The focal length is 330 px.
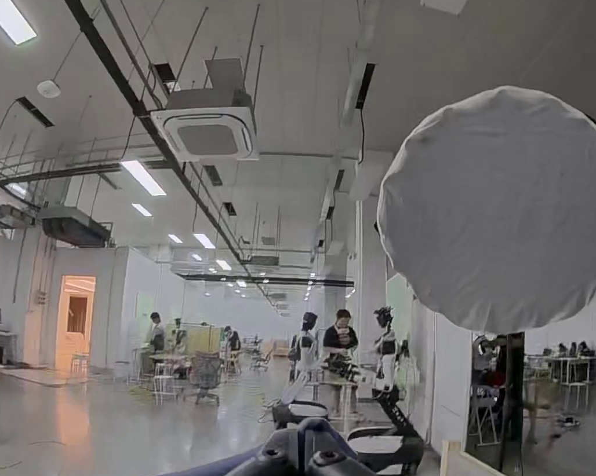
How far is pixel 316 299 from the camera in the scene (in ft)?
24.32

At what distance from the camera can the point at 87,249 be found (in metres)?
7.00

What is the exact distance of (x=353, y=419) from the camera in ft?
12.63

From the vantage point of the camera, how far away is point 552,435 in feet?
9.32

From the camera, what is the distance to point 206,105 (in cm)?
305.7

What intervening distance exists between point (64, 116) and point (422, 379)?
779.7cm

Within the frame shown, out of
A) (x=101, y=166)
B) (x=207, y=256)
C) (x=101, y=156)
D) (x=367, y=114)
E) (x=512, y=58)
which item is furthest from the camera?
(x=207, y=256)

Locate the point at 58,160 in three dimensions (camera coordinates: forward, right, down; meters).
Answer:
(6.360, -5.556, -2.050)

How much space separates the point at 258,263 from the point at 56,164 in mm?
5548

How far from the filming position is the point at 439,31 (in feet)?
12.48

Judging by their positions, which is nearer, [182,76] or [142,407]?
[142,407]

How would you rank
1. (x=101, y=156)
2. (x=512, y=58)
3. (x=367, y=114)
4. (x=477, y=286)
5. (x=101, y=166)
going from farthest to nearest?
(x=101, y=156) → (x=367, y=114) → (x=101, y=166) → (x=512, y=58) → (x=477, y=286)

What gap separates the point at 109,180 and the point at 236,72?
4.67 meters

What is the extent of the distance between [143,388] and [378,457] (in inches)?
199.71

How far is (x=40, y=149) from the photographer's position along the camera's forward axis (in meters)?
6.21

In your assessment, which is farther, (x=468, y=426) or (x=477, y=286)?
(x=468, y=426)

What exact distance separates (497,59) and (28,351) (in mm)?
10500

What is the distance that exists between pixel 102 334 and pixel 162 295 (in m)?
1.75

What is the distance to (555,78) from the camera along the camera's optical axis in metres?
3.89

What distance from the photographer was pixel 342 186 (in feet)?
25.09

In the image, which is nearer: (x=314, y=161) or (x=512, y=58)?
(x=512, y=58)

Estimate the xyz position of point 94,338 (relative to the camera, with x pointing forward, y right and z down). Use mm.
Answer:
(6256, -4610, 2089)

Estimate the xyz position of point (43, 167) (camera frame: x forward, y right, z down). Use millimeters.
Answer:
(6353, -6056, -1963)
